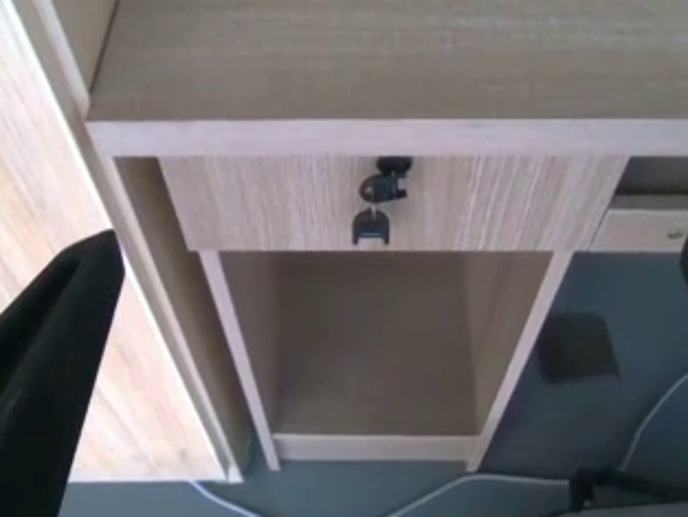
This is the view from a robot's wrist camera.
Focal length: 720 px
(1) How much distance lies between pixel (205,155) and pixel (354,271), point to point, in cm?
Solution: 64.8
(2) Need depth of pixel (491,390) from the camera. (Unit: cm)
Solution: 82.0
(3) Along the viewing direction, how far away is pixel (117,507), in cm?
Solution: 97.6
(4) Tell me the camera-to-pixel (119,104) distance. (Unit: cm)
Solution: 40.1
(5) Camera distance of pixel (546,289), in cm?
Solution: 60.5
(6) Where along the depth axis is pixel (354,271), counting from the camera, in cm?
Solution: 104.9
